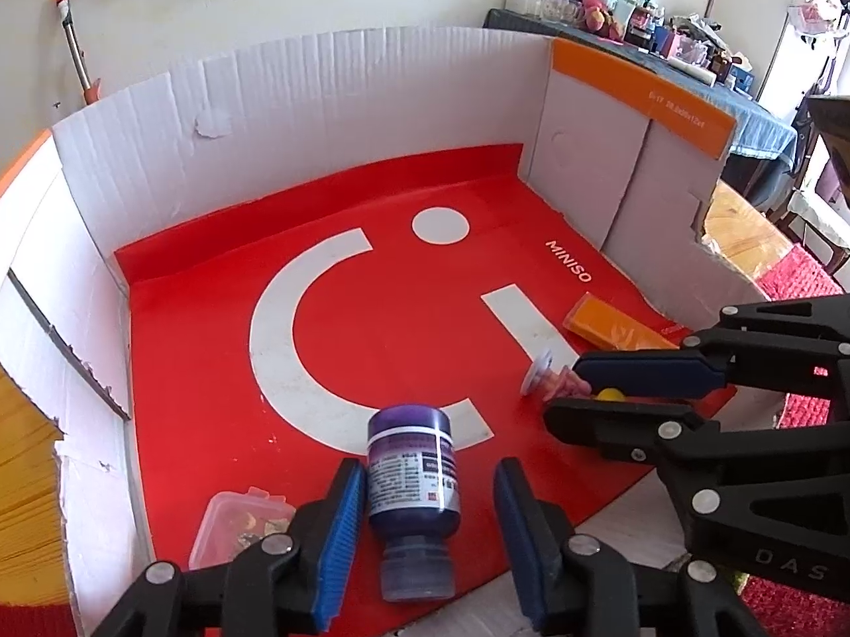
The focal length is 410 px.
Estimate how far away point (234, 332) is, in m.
0.17
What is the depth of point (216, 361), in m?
0.16
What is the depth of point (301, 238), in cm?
20.6
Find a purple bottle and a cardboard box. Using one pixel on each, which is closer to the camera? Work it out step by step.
Purple bottle: at (413, 490), depth ≈ 10.5 cm
Cardboard box: at (363, 106), depth ≈ 17.7 cm
Comparison: 10.5 < 17.7
Answer: purple bottle
